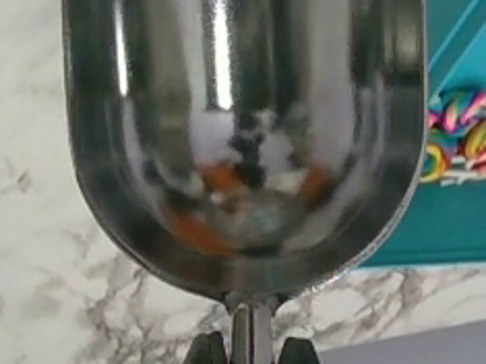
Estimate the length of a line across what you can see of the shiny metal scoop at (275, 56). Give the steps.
Real size: about 5.2 cm
Edges: (66, 62), (422, 53)
Size in pixels = sqrt((422 - 66)^2 + (62 - 53)^2) = 356 px
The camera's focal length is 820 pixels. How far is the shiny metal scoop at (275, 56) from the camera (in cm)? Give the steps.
Depth = focal length * real size / size in pixels = 820 * 5.2 / 356 = 12.0 cm
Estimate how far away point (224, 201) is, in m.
0.119
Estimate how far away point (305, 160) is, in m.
0.118
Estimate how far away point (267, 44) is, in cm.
11.2
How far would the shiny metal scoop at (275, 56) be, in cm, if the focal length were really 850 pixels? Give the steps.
Depth = focal length * real size / size in pixels = 850 * 5.2 / 356 = 12.4 cm
